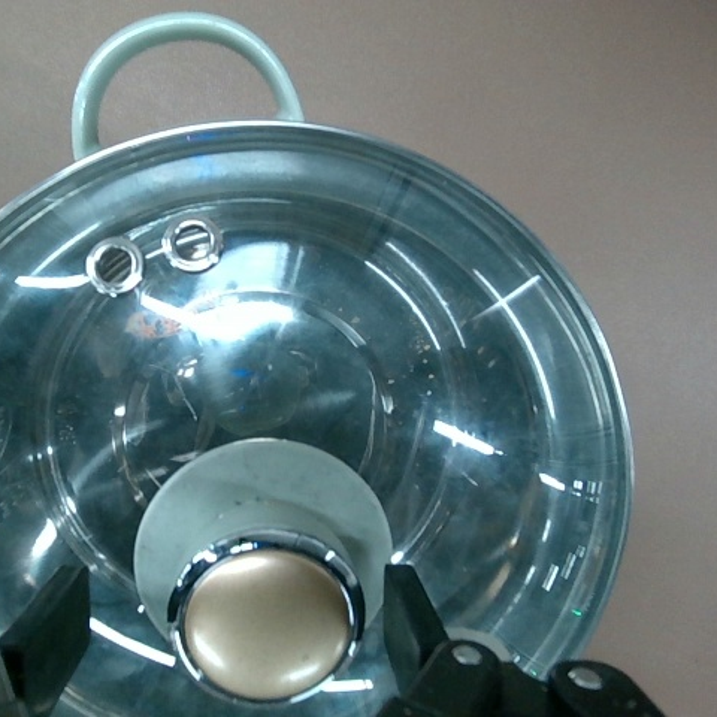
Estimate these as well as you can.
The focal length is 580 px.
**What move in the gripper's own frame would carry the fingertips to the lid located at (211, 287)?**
left: 1.1 cm, then up: 8.5 cm, then forward: 4.4 cm

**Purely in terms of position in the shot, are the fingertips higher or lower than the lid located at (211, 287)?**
lower

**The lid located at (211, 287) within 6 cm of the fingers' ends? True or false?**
false

